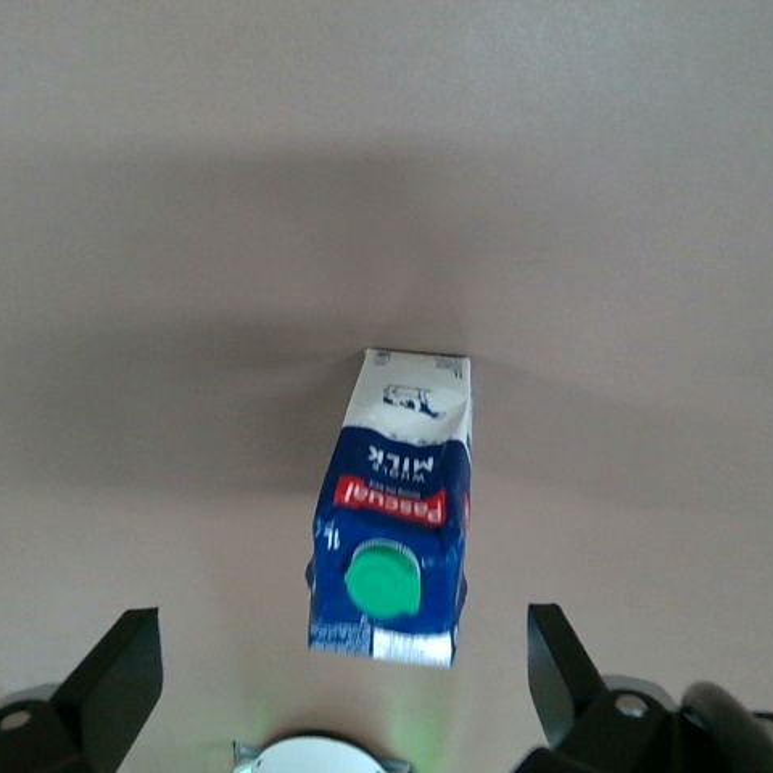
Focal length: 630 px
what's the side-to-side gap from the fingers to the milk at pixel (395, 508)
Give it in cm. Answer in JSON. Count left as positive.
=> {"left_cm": -1.7}
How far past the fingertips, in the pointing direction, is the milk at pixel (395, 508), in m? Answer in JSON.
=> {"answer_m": 0.134}
